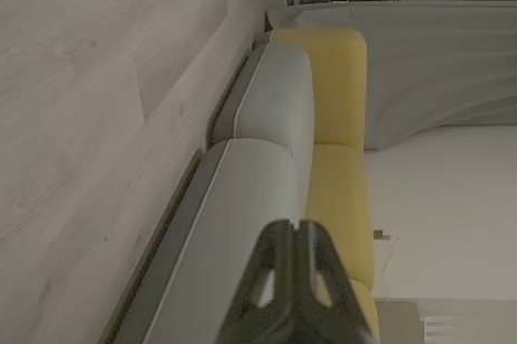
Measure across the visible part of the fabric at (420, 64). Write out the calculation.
Actual size ≈ 93.2 cm
Opposite edges: (419, 1), (422, 130)
Apparent size = √((422 - 419)² + (130 - 1)²) = 129 px
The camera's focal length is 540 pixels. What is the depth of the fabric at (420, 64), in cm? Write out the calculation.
Depth = focal length · actual size / apparent size = 540 · 93.2 / 129 = 390.1 cm
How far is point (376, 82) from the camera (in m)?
3.913
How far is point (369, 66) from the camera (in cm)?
387.9
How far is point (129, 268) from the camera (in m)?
1.310
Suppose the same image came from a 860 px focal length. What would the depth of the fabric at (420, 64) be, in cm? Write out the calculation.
Depth = focal length · actual size / apparent size = 860 · 93.2 / 129 = 621.3 cm
